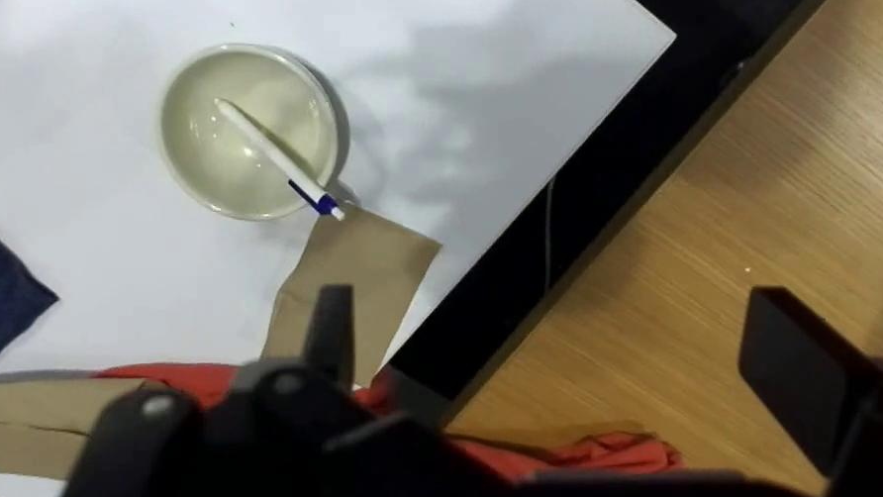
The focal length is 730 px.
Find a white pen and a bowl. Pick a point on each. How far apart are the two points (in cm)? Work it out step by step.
White pen: at (304, 182), depth ≈ 52.7 cm
Bowl: at (255, 76), depth ≈ 55.3 cm
Difference across the image ≈ 9.2 cm
Depth difference = 55.3 − 52.7 = 2.6 cm
Total distance = √(difference across the image² + depth difference²) = √(9.2² + 2.6²) = 9.6 cm
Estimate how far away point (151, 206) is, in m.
0.619
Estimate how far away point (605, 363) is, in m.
0.664
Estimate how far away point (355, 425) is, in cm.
10.0
